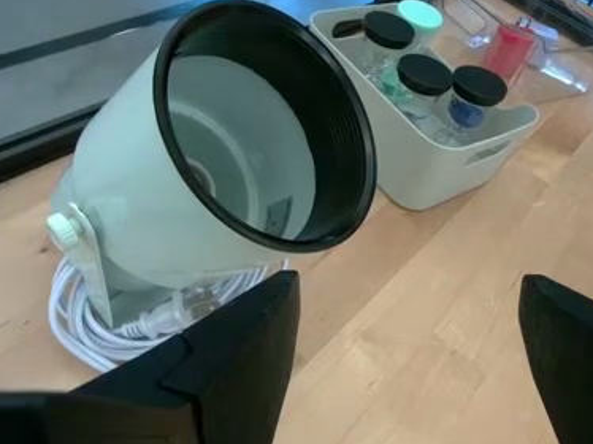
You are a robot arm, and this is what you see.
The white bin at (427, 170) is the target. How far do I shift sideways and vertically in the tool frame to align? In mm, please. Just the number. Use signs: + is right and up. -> (+41, -56)
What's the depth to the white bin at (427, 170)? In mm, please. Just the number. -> 399
